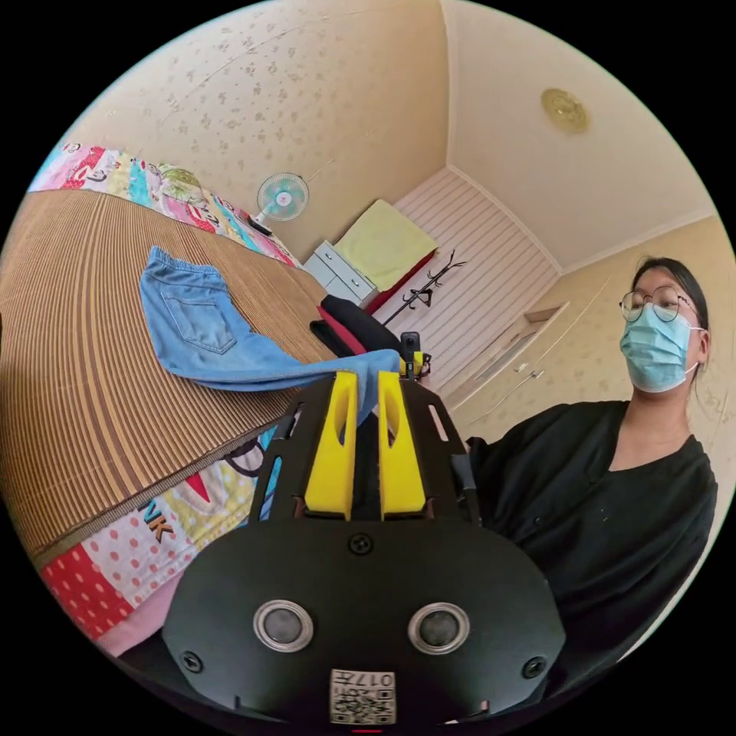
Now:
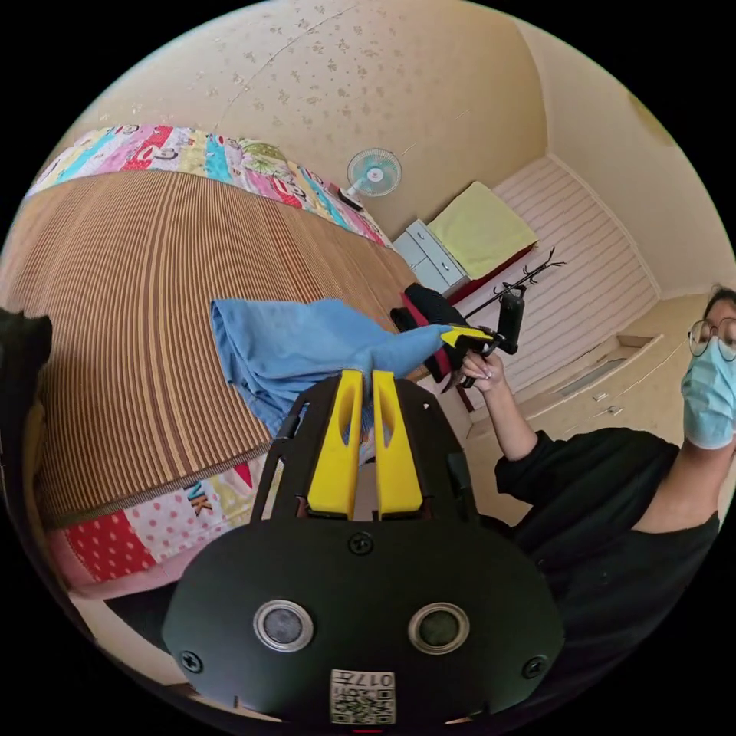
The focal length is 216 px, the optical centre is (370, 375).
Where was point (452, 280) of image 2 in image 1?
[363, 295]
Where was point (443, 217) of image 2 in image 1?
[348, 236]
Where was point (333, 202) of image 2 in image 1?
[243, 228]
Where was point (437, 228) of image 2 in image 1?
[343, 247]
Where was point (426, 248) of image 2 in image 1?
[335, 268]
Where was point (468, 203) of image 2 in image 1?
[371, 220]
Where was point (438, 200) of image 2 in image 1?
[342, 220]
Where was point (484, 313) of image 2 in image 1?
[398, 320]
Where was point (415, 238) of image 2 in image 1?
[324, 259]
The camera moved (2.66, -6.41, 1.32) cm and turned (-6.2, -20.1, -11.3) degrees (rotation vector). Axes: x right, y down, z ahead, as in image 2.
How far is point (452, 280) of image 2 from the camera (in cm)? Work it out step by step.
Match in image 1: (363, 295)
Lens distortion: too large to triangulate
Depth ≈ 212.7 cm
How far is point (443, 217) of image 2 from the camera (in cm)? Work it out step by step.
Match in image 1: (348, 236)
Lens distortion: too large to triangulate
Depth ≈ 206.9 cm
